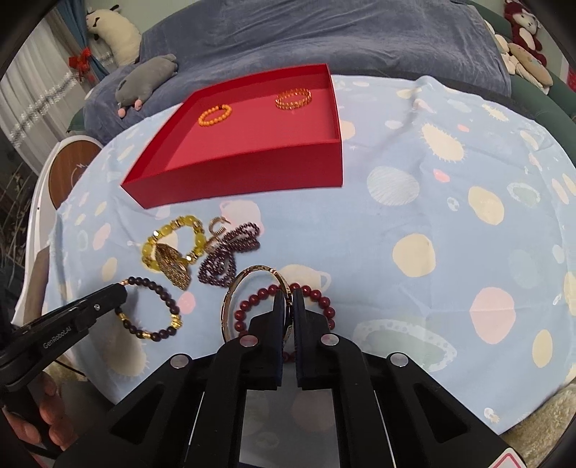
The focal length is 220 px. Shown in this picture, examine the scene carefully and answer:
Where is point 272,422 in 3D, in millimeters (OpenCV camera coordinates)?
(-11, 114, 107)

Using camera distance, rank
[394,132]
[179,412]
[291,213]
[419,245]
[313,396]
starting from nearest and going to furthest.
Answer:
[179,412], [313,396], [419,245], [291,213], [394,132]

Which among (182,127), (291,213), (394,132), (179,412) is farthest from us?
(182,127)

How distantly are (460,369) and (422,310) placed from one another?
0.177 ft

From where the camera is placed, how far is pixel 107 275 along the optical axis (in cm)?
19.8

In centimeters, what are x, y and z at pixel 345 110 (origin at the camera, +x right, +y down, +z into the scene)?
(7.6, -17.9, 25.8)

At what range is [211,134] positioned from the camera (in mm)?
290

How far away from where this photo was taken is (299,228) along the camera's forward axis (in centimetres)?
17.6

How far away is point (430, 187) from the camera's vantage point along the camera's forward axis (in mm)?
167

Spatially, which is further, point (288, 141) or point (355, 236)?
point (288, 141)

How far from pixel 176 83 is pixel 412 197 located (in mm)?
1130

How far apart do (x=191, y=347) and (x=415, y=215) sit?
204mm

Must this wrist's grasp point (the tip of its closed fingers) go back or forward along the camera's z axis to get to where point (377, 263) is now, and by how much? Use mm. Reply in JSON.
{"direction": "forward", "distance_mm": 19}

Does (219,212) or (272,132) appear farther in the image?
(272,132)

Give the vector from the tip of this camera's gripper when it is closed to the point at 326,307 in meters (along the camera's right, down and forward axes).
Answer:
(0.023, 0.006, 0.011)

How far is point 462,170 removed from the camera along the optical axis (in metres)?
0.172

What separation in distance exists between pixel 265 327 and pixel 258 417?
0.260 ft

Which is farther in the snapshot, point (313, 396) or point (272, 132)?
point (272, 132)

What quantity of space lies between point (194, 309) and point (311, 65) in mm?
363

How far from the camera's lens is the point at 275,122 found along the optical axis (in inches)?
10.51

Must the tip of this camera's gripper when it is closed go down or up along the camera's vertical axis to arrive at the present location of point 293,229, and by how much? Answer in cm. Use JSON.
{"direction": "up", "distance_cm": 4.7}

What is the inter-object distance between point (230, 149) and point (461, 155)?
279 millimetres

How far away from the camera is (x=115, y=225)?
24.1cm

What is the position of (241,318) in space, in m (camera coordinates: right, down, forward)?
(-0.034, 0.053, 0.148)

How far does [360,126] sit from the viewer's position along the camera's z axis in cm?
23.2

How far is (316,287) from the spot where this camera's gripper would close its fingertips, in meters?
0.027

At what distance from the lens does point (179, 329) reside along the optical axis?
0.153m
